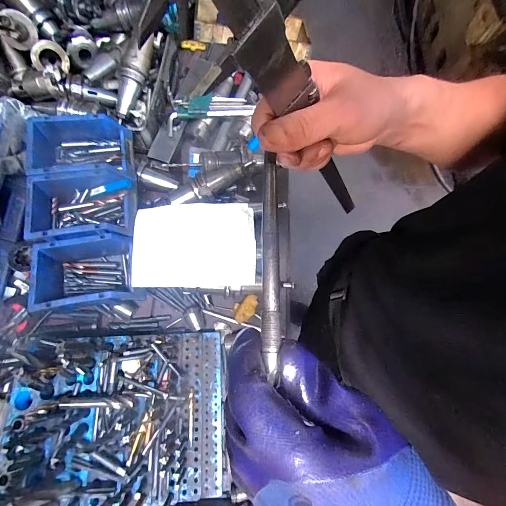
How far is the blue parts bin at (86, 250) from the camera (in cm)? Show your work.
Opposite edges: (28, 308), (145, 293)
Actual size ≈ 19.1 cm
Apparent size = √((145 - 28)² + (308 - 293)²) = 118 px
Focal length ≈ 300 px
Depth = focal length × actual size / apparent size = 300 × 19.1 / 118 = 48.6 cm
